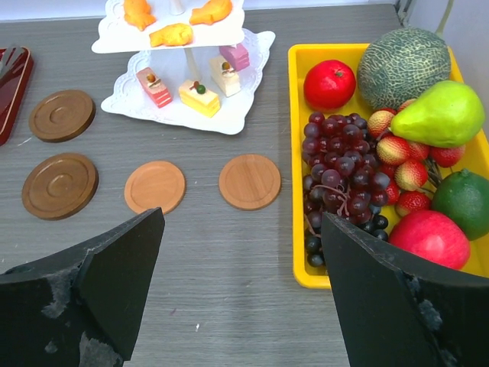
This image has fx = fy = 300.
From the camera's view, the yellow fruit tray at x=304, y=56 is located, with respect to the hand, on the right.
The answer for where the coaster at x=250, y=181 is vertically in the image relative to the yellow fruit tray at x=304, y=56 is down.
